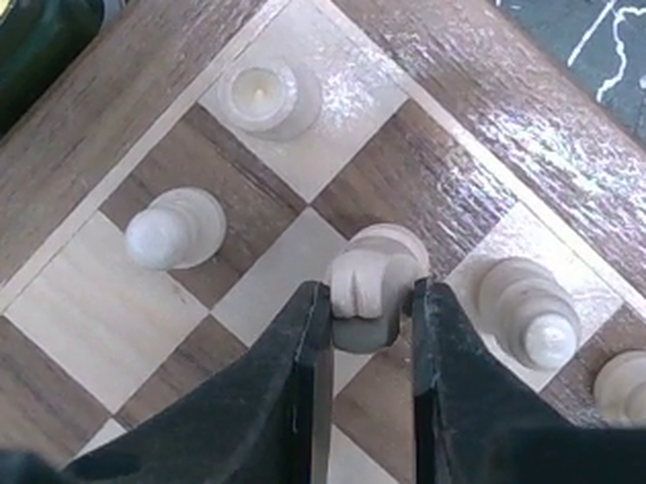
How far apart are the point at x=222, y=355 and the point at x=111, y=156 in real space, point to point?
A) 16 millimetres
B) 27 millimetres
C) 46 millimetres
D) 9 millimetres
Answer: C)
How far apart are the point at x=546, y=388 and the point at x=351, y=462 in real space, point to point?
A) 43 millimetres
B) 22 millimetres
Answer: A)
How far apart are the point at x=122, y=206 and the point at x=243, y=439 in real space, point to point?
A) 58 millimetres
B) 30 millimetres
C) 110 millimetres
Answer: C)
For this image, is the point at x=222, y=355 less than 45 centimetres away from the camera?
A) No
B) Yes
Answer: B)
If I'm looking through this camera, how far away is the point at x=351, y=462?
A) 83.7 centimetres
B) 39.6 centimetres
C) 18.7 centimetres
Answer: C)
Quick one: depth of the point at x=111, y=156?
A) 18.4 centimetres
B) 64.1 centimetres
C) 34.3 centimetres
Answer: A)
